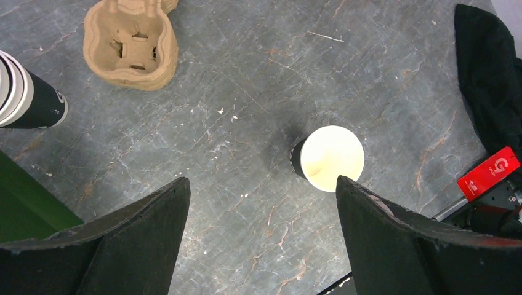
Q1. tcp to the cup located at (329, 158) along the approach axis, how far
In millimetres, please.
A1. 136 millimetres from the fingertips.

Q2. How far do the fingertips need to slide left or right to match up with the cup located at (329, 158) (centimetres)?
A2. 9 centimetres to the right, approximately.

